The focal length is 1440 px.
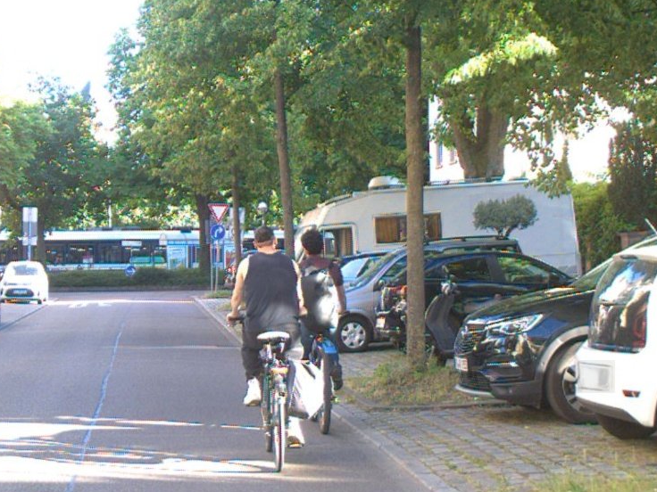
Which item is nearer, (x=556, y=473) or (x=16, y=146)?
(x=556, y=473)

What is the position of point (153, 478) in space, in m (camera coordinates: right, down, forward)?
(-1.21, 1.54, 9.92)

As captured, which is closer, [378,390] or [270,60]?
[378,390]

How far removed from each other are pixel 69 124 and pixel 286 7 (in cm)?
4668

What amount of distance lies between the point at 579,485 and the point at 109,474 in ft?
10.7

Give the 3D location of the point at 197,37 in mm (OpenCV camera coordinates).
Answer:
(-2510, -3805, 27465)

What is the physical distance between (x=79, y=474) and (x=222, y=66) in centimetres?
2000

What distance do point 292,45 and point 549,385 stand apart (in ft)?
47.2

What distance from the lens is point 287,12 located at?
1046 inches

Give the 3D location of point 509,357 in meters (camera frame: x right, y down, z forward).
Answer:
(1.57, 0.94, 12.83)

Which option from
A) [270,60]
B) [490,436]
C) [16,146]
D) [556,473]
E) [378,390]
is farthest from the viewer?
[16,146]

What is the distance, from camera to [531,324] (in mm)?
12826

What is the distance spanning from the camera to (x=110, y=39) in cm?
7554

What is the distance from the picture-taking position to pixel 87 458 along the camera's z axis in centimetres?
1081

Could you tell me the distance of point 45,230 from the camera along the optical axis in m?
75.7

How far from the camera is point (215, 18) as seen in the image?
27.7m

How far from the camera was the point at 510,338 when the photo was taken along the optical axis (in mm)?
12687

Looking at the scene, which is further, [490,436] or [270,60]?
[270,60]

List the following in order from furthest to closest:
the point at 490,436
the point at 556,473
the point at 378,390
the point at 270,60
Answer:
the point at 270,60 > the point at 378,390 > the point at 490,436 > the point at 556,473

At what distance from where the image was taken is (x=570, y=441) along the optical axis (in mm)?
11537

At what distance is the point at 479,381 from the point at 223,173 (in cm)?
2895

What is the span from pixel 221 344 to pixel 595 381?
17686 mm

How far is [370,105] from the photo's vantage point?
30.0 m
